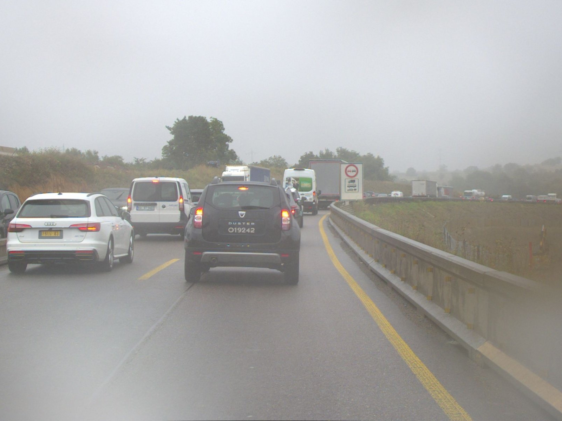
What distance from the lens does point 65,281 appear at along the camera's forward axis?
2013 centimetres

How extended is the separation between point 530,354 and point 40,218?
41.3 feet

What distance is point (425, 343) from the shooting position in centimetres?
1188

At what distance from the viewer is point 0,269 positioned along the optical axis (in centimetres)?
2002

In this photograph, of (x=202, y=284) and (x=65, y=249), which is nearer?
(x=202, y=284)

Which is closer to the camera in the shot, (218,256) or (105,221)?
(218,256)

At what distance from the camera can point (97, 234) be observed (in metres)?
20.2

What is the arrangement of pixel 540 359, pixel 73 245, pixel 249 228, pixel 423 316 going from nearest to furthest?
pixel 540 359 < pixel 423 316 < pixel 249 228 < pixel 73 245

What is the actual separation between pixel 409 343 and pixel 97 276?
9412 mm

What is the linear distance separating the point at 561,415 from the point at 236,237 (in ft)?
34.8

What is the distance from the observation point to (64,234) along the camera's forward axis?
66.1ft

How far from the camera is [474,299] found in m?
11.6

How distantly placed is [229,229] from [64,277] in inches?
139

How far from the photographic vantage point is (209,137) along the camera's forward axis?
1809cm

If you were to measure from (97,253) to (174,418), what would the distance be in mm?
12326

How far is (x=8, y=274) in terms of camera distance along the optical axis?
65.7 ft

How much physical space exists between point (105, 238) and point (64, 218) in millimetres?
761

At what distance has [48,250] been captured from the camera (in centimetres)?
2009

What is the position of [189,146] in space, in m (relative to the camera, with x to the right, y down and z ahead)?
(-1.37, -0.96, 18.01)

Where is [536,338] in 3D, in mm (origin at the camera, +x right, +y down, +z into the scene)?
(1829, 911, 8638)

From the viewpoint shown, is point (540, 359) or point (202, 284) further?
point (202, 284)

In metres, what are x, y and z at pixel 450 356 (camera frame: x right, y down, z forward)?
(1.56, 1.34, 11.15)

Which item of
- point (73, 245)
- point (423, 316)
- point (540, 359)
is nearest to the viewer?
point (540, 359)
